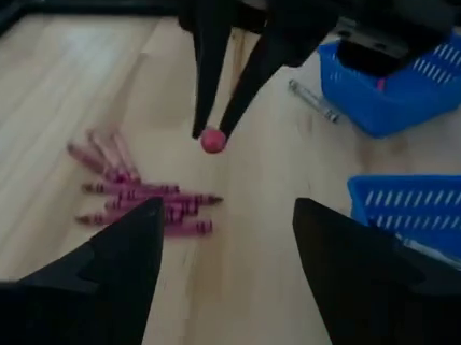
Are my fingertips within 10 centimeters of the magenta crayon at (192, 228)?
No.

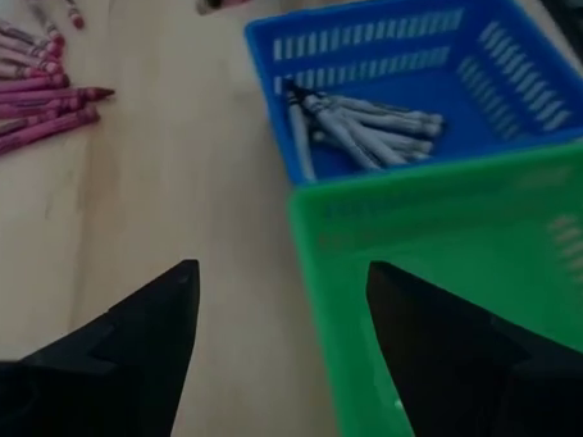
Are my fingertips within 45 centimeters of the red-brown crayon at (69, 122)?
Yes.

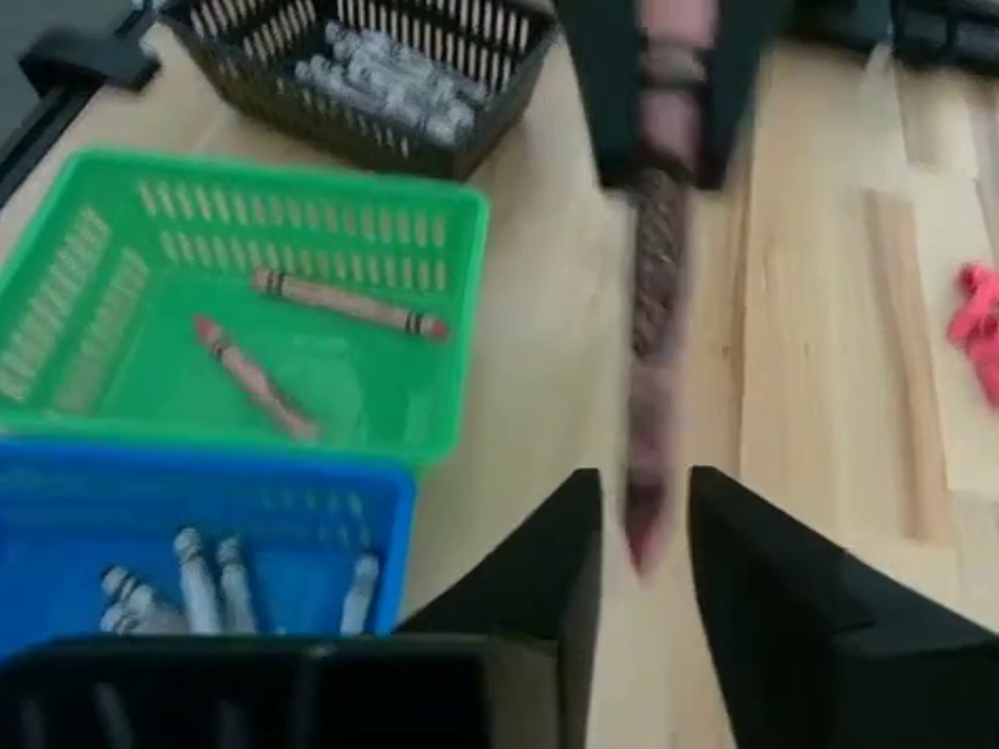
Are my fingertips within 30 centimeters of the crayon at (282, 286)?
Yes.

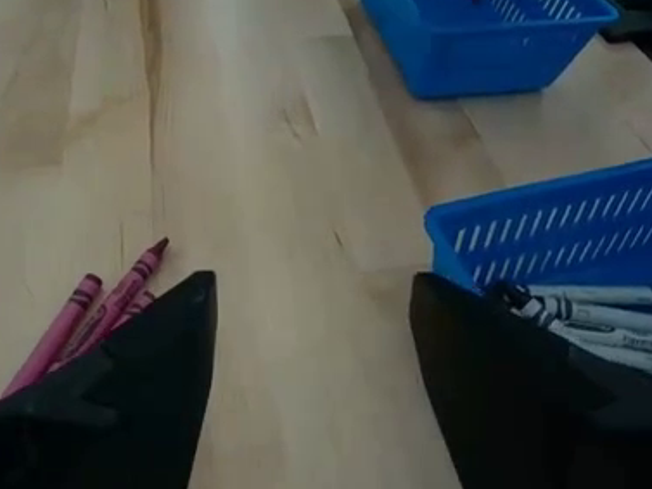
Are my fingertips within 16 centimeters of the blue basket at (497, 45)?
No.

